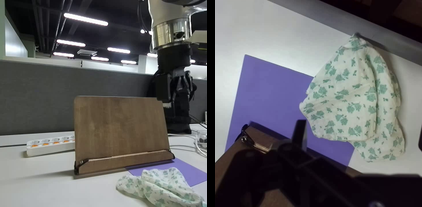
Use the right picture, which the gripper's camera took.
The cloth at (347,100) is approximately 20.8 centimeters in width.
